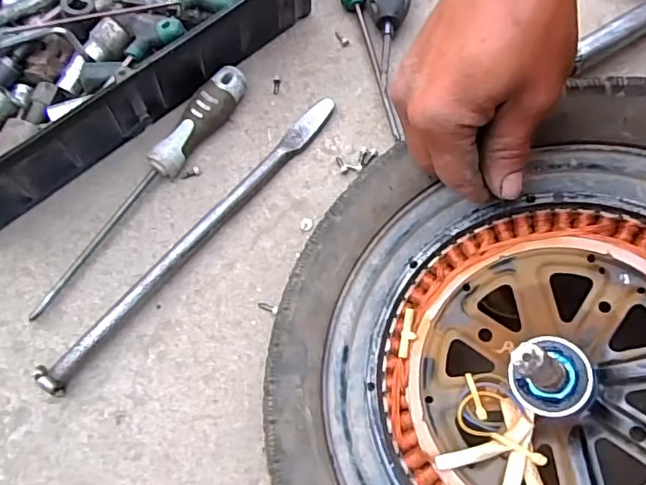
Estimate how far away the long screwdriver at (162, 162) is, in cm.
44.6
